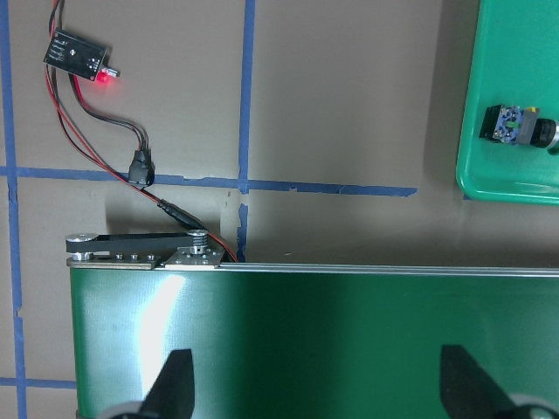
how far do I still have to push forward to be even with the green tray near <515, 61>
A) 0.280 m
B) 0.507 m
A
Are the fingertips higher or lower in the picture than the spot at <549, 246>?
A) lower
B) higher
A
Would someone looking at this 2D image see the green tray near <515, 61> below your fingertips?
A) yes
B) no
B
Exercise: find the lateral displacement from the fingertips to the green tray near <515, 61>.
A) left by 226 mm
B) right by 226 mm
B
